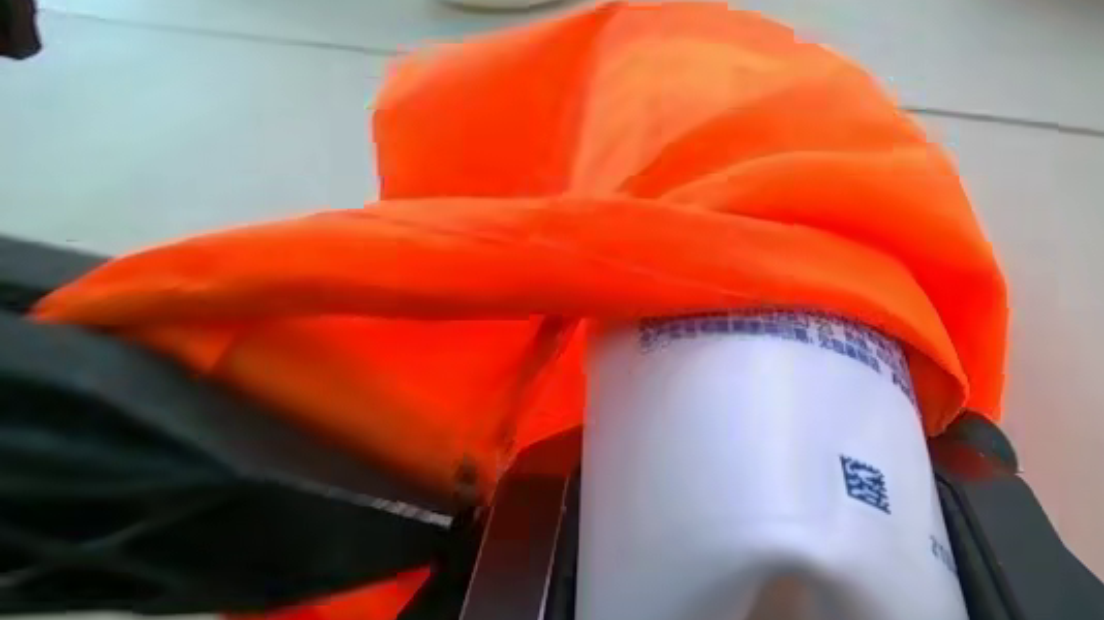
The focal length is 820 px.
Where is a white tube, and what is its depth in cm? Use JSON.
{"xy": [765, 573], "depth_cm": 5.5}
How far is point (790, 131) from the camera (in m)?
0.10
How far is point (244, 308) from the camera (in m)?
0.07
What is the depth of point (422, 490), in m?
0.09
